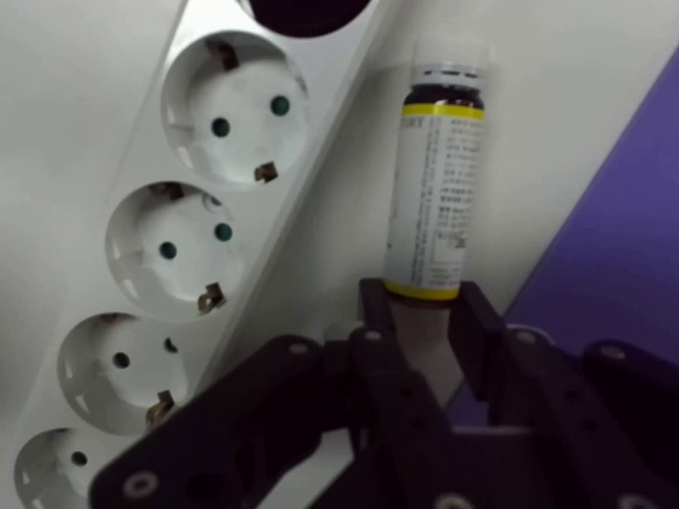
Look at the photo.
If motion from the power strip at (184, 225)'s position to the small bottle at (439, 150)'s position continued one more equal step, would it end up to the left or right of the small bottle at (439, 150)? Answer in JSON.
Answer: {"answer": "right"}
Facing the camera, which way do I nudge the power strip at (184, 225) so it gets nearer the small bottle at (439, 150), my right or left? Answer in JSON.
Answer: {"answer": "left"}
